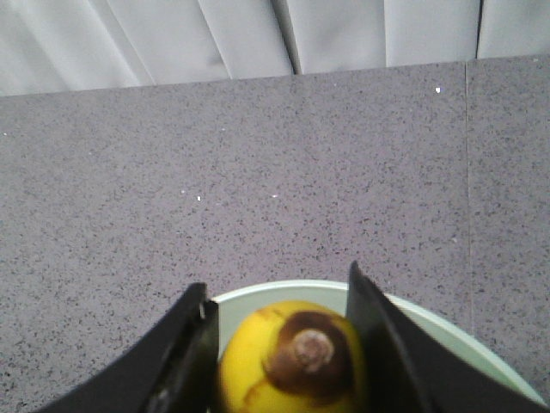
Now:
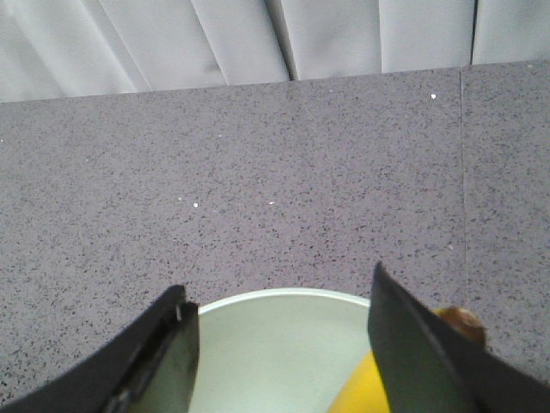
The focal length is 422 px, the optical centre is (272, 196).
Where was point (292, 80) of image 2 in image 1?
[296, 74]
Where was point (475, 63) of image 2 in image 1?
[480, 57]
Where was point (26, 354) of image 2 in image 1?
[29, 345]
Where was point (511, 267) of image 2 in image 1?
[516, 260]
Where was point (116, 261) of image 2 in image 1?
[119, 253]
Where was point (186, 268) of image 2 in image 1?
[190, 260]
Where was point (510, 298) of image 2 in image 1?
[515, 290]
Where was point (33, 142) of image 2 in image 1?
[36, 135]
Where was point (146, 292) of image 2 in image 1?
[149, 283]
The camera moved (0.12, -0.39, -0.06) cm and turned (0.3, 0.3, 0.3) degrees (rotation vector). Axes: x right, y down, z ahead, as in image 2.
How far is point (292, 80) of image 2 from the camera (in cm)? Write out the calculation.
Match in image 1: (296, 74)
Lens distortion: small
Corrected for the turn = (296, 74) rotated by (-0.3, -0.3, -0.3) degrees = (293, 76)
Parallax in y = 76 − 80 = -4 px, too small to triangulate
Depth ≈ 51.4 cm
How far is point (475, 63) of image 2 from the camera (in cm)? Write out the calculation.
Match in image 1: (480, 57)
Lens distortion: small
Corrected for the turn = (480, 57) rotated by (-0.3, -0.3, -0.3) degrees = (476, 59)
Parallax in y = 59 − 63 = -4 px, too small to triangulate
Depth ≈ 44.1 cm
